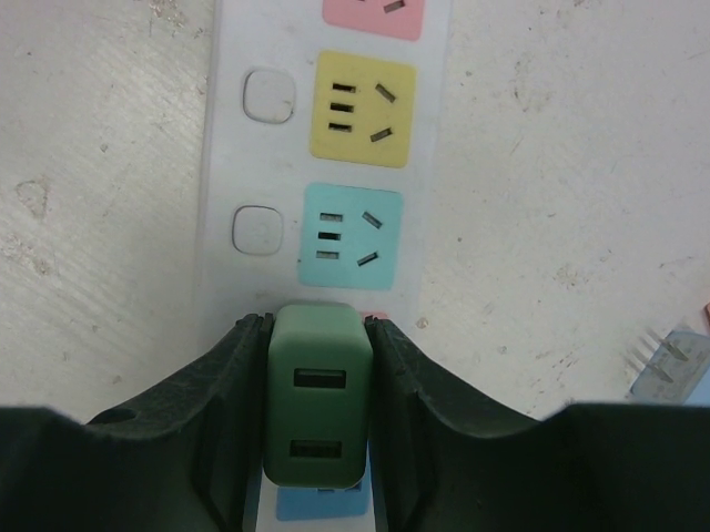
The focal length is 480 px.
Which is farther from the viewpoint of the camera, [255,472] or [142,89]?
[142,89]

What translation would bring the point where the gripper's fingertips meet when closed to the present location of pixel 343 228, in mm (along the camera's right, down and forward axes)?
(7, -33, 44)

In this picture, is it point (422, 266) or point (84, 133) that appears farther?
point (422, 266)

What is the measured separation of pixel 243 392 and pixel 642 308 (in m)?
0.221

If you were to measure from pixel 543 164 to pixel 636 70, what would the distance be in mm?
65

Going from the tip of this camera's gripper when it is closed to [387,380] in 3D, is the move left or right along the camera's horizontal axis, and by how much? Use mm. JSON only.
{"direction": "right", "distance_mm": 19}

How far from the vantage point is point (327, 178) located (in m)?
0.188

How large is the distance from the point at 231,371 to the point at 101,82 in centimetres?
12.3

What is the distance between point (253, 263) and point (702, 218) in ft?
0.740

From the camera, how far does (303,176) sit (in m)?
0.185

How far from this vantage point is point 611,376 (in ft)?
0.805

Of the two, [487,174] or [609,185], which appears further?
[609,185]

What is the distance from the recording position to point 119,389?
0.568 ft

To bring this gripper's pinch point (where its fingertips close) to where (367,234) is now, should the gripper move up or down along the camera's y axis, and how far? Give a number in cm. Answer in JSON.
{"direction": "up", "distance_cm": 3.1}

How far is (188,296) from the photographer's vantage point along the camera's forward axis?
177 millimetres

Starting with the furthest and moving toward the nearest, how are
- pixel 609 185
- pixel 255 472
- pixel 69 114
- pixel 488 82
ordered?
pixel 609 185 → pixel 488 82 → pixel 69 114 → pixel 255 472

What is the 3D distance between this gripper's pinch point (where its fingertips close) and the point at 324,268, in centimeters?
4.6

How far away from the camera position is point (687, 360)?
9.30 inches

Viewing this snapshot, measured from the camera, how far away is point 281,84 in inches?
7.01

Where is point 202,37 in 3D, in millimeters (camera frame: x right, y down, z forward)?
(-55, -82, 168)

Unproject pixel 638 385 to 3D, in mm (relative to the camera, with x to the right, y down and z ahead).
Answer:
(142, 60, 248)

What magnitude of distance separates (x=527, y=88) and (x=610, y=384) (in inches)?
5.88

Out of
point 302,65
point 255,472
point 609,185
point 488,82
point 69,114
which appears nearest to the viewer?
point 255,472

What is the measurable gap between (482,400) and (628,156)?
0.197 m

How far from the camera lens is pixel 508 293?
22.1 centimetres

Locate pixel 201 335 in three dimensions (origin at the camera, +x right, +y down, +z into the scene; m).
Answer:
(-0.059, 0.026, 0.180)

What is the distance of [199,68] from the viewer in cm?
16.9
